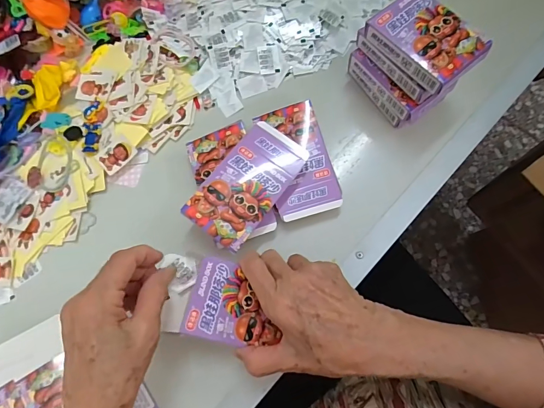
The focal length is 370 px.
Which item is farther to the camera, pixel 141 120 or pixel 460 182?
pixel 460 182

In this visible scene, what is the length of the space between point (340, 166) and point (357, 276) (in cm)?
11.7

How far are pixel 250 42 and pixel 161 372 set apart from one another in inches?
14.19

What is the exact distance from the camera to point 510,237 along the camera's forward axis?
676 millimetres

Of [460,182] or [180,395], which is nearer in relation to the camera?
[180,395]

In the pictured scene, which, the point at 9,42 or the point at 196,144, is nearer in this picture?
the point at 196,144

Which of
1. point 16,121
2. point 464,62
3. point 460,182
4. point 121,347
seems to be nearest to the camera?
point 121,347

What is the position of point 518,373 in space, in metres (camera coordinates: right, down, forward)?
(0.187, 0.128, 0.276)

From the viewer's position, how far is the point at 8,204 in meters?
0.399

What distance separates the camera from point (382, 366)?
0.867 feet

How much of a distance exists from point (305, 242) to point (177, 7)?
12.95 inches

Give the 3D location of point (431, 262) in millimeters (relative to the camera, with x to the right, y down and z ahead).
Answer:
(422, 155, 965)

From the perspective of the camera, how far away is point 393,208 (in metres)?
0.378

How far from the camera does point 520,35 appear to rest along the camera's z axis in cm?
41.7

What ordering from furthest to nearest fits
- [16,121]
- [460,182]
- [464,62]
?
[460,182], [16,121], [464,62]

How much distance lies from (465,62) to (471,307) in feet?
2.635

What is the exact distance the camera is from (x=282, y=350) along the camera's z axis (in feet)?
0.963

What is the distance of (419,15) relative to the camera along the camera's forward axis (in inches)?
12.89

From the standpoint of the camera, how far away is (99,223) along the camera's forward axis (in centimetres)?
40.5

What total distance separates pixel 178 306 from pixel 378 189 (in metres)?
0.228

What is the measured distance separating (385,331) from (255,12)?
36.5 centimetres

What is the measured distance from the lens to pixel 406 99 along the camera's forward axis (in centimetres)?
35.8

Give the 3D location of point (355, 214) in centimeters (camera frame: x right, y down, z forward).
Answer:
(8.7, 1.1, 37.9)
